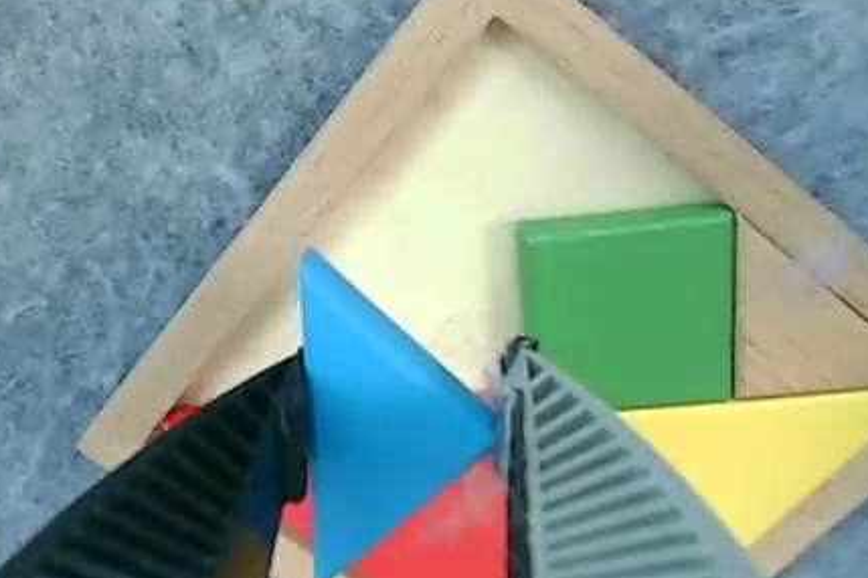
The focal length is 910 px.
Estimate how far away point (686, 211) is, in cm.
15.4
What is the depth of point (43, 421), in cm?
18.3
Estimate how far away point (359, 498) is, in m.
0.136
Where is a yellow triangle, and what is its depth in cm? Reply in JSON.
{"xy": [755, 457], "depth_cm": 16.5}
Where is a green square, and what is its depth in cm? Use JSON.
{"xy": [626, 292], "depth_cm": 15.6}
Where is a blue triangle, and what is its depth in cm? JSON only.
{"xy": [399, 427], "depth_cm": 13.2}
